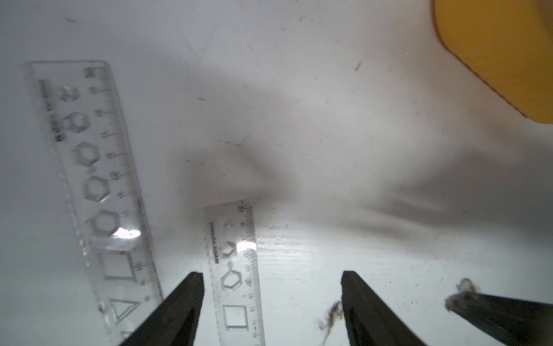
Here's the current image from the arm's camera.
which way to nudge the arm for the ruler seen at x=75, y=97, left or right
Left for the ruler seen at x=75, y=97.
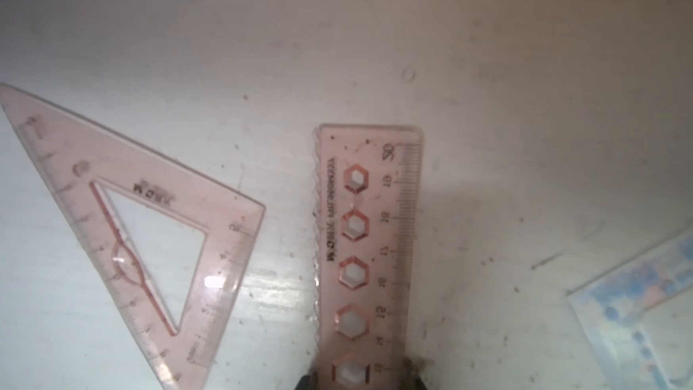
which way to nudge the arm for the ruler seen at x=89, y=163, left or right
Left for the ruler seen at x=89, y=163.
